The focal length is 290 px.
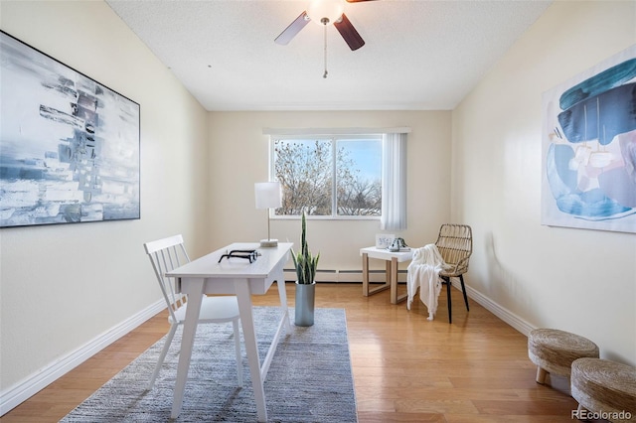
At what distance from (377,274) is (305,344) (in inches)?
82.5

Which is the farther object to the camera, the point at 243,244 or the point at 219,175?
the point at 219,175

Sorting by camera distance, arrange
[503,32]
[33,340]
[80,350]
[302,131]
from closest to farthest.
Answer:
[33,340] → [80,350] → [503,32] → [302,131]

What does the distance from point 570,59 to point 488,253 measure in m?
1.96

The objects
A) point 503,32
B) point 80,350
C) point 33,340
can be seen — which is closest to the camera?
point 33,340

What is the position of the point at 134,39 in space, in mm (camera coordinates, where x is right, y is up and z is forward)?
(-1643, 1545, 2592)

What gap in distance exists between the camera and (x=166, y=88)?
125 inches

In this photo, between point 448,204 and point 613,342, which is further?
point 448,204

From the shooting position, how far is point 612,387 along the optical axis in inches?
50.7

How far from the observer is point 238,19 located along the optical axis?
7.74 feet

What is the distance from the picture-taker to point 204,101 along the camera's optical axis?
159 inches

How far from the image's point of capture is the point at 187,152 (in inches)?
145

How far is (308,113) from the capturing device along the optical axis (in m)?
4.28

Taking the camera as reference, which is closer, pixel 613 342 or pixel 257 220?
pixel 613 342

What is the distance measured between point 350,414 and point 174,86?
11.8ft

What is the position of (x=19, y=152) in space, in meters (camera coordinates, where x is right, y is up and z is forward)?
(-1.63, 0.32, 1.58)

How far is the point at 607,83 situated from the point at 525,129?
826 millimetres

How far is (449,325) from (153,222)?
3.08 meters

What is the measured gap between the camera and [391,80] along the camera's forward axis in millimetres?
3385

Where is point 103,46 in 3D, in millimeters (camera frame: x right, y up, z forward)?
(-1656, 1280, 2236)

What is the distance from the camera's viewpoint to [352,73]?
10.6ft

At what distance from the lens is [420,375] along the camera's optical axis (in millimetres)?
1910

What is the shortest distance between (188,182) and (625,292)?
4.08 m
